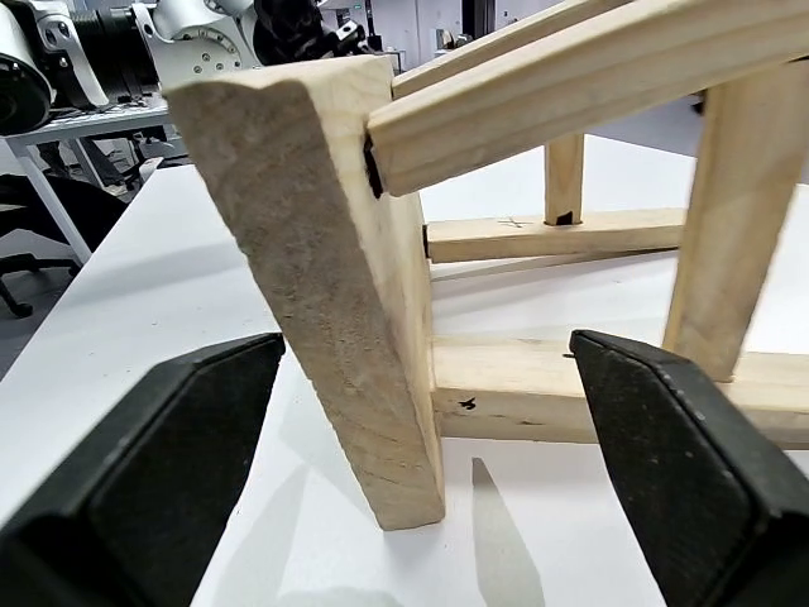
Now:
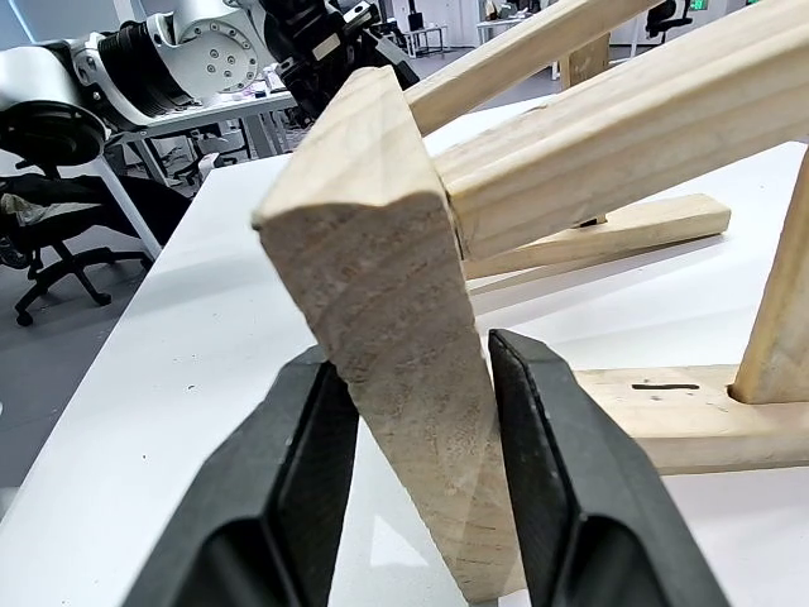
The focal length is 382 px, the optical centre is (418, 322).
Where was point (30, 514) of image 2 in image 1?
out of view
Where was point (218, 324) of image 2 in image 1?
[156, 325]
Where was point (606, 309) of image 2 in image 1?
[583, 309]
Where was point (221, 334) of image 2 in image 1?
[161, 336]
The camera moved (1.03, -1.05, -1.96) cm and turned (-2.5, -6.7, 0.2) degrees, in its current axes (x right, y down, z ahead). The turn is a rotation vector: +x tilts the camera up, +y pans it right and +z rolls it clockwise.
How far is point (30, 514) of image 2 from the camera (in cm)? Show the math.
Same point in image 1: out of view, so can't triangulate
Depth ≈ 19.2 cm
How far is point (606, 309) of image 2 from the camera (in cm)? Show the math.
Same point in image 1: (583, 309)
Lens distortion: small
Without the rotation = (583, 309) rotated by (2.5, 6.7, -0.2) degrees = (640, 290)
Shift in x = 640 - 606 = 34 px
Pixels from centre = 640 - 418 = 222 px
Depth = (focal length × move right - pixels from centre × move ahead) / shift = (382 × 1.03 - 222 × (-1.96)) / 34 = (393.46 - (-435.12)) / 34 = 828.58 / 34 = 24.4 cm
